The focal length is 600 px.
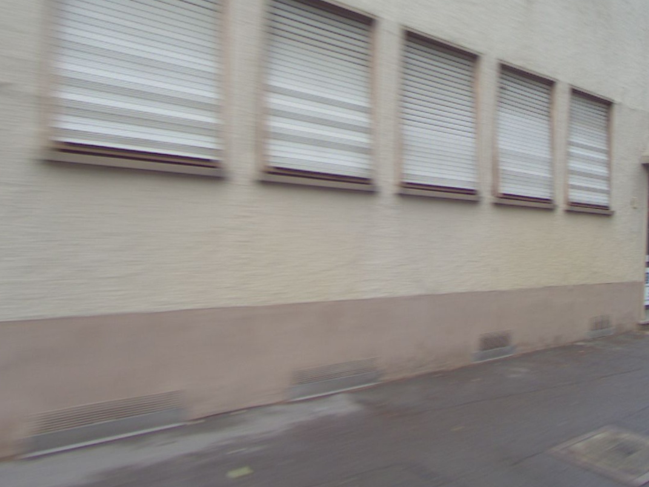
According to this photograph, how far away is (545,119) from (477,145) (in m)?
1.34

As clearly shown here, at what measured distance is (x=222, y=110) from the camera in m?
4.23

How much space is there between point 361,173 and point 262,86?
1.14m

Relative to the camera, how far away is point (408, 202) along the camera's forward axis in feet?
17.9

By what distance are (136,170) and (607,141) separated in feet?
20.9

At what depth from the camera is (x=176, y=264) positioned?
4.08 metres

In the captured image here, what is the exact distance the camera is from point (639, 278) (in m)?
8.43

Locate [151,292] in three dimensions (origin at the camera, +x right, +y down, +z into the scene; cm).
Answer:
(-114, 31, 399)

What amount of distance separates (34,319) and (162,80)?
1.64 meters

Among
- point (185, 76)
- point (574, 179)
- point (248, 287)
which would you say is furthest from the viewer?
point (574, 179)

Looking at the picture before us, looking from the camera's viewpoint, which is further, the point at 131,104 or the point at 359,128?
the point at 359,128

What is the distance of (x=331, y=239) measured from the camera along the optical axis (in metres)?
4.93

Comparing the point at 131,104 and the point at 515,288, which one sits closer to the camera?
the point at 131,104

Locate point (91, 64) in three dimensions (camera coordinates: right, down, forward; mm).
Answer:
(-1431, -1055, 3713)

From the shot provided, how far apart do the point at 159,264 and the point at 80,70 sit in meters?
1.25

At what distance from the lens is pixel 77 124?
362 cm

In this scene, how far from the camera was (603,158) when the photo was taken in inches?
306

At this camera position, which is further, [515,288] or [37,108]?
[515,288]

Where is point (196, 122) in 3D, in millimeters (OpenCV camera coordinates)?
(-873, -793, 4111)

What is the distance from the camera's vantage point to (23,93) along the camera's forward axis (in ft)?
11.4

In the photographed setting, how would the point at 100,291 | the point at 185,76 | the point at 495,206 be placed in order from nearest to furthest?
the point at 100,291 < the point at 185,76 < the point at 495,206

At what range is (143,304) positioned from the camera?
3.99 metres

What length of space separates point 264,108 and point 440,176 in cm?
201
